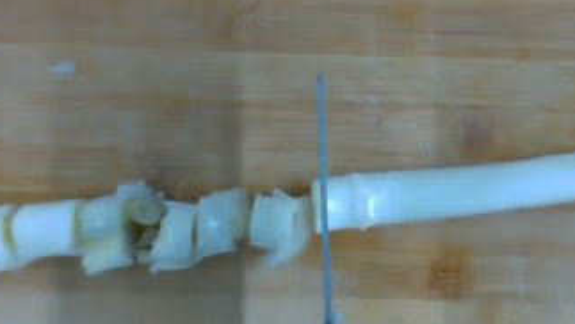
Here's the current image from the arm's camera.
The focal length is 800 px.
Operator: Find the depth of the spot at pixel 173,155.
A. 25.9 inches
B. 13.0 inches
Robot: B. 13.0 inches
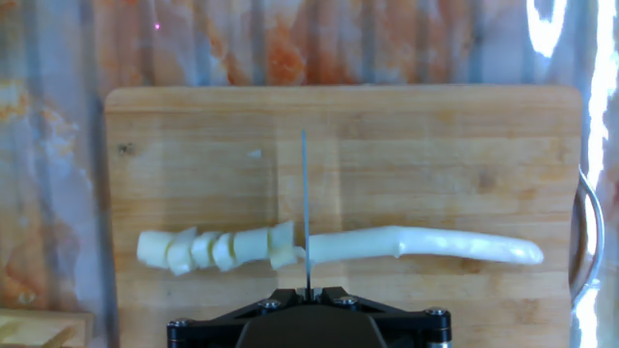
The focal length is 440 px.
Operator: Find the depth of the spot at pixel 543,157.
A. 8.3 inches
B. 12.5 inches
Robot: B. 12.5 inches
